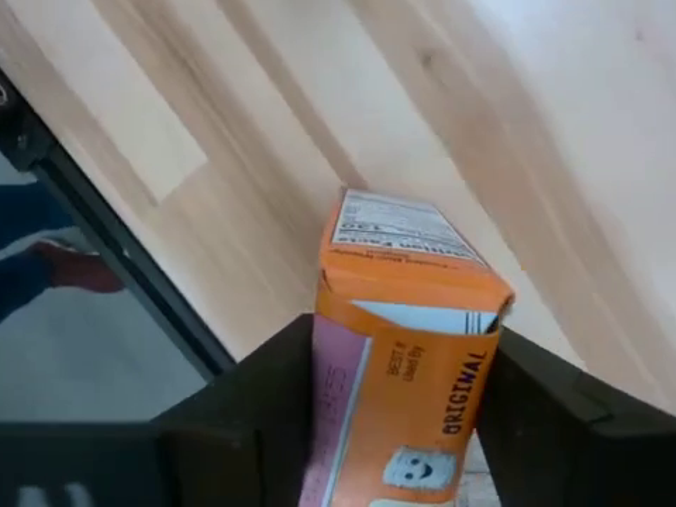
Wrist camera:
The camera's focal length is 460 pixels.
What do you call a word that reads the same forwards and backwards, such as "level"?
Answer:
It is called a palindrome.
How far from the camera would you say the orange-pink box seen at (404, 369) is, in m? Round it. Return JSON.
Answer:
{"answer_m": 0.08}
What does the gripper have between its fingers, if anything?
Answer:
It is holding an orange and pink box with the word "ORIGINAL" printed on it.
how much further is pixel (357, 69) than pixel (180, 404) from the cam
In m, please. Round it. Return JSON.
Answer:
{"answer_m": 0.12}
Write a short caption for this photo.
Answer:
An orange and pink food box is held over a light wooden tabletop.
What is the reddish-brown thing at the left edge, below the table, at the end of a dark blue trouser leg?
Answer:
A shoe
